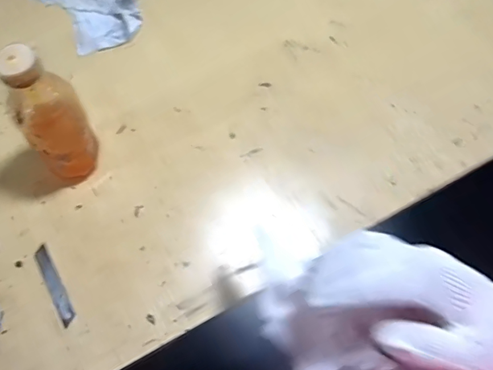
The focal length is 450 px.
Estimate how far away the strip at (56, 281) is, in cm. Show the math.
Opposite edges: (38, 247), (70, 323)
Physical size ≈ 9.5 cm
Size in the image = √((70 - 38)² + (323 - 247)²) = 82 px
Distance from the camera = focal length · physical size / size in the image = 450 · 9.5 / 82 = 52.1 cm
